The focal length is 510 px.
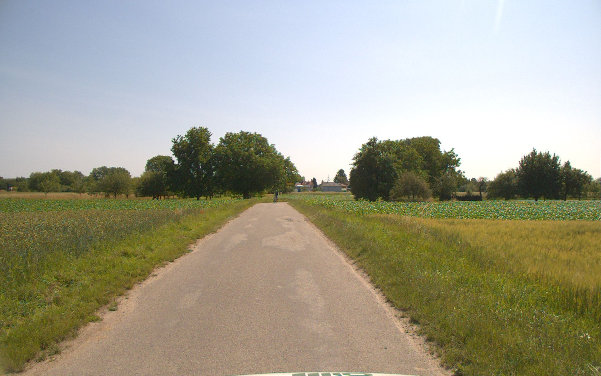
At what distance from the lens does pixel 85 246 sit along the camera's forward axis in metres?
11.4

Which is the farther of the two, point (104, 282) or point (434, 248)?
point (434, 248)

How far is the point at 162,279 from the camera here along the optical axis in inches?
349

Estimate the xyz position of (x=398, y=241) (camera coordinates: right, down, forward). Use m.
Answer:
(2.15, 1.24, 11.72)

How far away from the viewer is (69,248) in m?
10.2

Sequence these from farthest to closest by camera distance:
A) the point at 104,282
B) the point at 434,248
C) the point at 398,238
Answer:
the point at 398,238, the point at 434,248, the point at 104,282

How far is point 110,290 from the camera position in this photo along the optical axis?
7506mm

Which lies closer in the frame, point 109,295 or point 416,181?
point 109,295

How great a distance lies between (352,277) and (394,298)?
1891mm

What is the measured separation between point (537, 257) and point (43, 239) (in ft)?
33.4

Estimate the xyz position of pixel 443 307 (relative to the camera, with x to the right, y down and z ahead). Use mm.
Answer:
(1643, 1392, 6032)

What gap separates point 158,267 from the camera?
972cm

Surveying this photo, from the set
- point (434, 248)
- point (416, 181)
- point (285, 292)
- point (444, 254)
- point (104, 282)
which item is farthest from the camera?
point (416, 181)

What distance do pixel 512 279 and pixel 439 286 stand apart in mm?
1252

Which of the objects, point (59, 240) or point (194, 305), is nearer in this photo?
point (194, 305)

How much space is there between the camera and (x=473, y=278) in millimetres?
6932

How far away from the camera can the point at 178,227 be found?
59.5 ft

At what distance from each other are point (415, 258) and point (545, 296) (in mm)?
3221

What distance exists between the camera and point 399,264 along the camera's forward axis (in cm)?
864

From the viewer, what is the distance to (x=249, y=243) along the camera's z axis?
13765 millimetres

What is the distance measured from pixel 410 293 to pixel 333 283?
162 cm

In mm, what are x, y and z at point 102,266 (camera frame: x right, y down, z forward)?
(-3719, 1426, 9243)

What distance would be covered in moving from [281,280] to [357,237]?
4760mm
